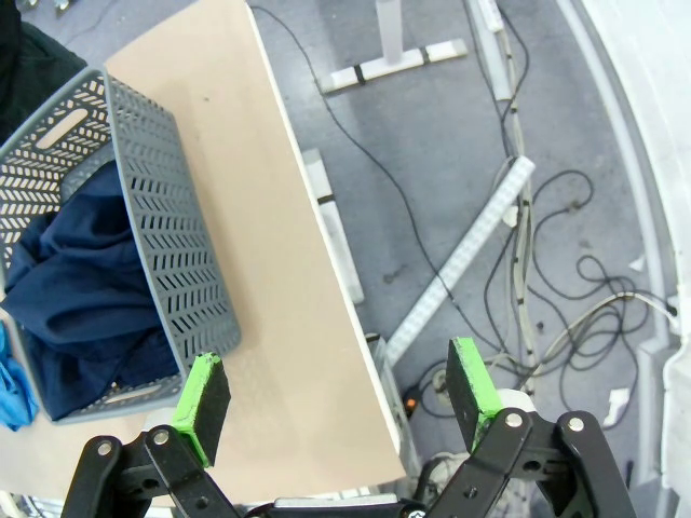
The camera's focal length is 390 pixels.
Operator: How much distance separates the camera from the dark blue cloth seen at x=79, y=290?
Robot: 282 mm
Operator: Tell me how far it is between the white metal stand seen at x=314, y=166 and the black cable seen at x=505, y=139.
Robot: 640 mm
